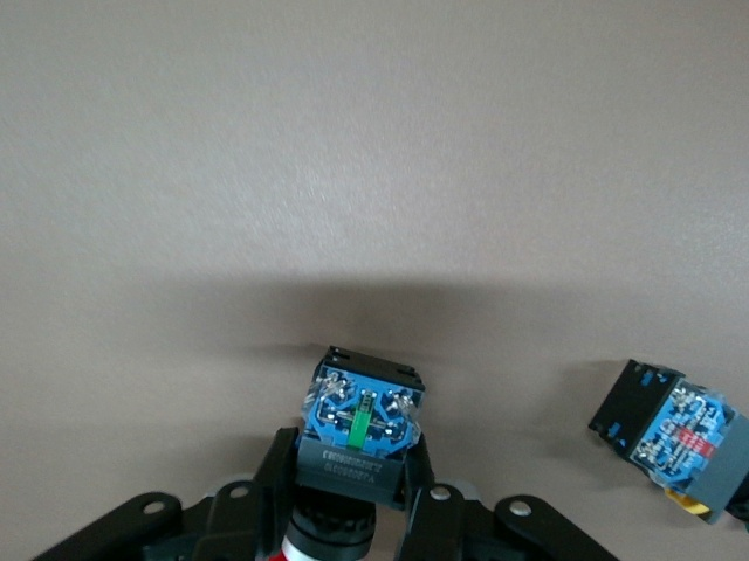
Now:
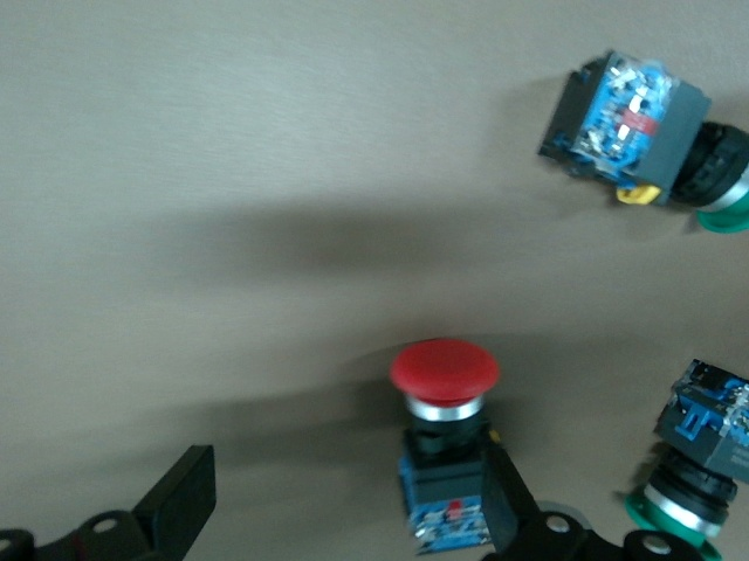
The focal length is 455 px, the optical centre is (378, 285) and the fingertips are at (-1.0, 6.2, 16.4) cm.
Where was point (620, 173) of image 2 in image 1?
[672, 486]
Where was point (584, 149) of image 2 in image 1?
[640, 459]
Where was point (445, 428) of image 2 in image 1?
out of view
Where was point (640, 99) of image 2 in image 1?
[699, 424]
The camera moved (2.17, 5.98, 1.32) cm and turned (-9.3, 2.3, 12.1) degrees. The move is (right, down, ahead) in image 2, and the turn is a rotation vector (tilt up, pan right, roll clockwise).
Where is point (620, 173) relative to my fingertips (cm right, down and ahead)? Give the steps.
In image 1: (672, 486)
Lens distortion: small
With the camera's turn undone = (672, 486) rotated by (9.3, -2.3, -12.1) degrees = (660, 341)
Shift in y = 341 − 173 = 168 px
Pixels from centre = 341 − 285 = 56 px
Depth = (focal length × move down − pixels from centre × move ahead) / shift = (455 × 5.98 − 56 × 1.32) / 168 = (2720.9 − 73.92) / 168 = 2646.98 / 168 = 15.8 cm
Right of the camera = (x − centre x) × depth / focal length = (620 − 378) × 15.8 / 455 = 8.4 cm
Down from the camera = (y − centre y) × depth / focal length = (173 − 285) × 15.8 / 455 = -3.9 cm
From the fingertips = (right, down, depth) − fingertips = (8.4, -3.9, 15.8) − (-1.0, 6.2, 16.4) = (9.4, -10.1, -0.6) cm
Is that point where the fingertips would close? no
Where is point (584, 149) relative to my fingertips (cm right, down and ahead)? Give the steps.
In image 1: (640, 459)
Lens distortion: small
With the camera's turn undone = (640, 459) rotated by (9.3, -2.3, -12.1) degrees = (628, 324)
Shift in y = 324 − 149 = 175 px
Pixels from centre = 324 − 285 = 39 px
Depth = (focal length × move down − pixels from centre × move ahead) / shift = (455 × 5.98 − 39 × 1.32) / 175 = (2720.9 − 51.48) / 175 = 2669.42 / 175 = 15.3 cm
Right of the camera = (x − centre x) × depth / focal length = (584 − 378) × 15.3 / 455 = 6.9 cm
Down from the camera = (y − centre y) × depth / focal length = (149 − 285) × 15.3 / 455 = -4.6 cm
From the fingertips = (right, down, depth) − fingertips = (6.9, -4.6, 15.3) − (-1.0, 6.2, 16.4) = (7.9, -10.8, -1.1) cm
Is that point where the fingertips would close? no
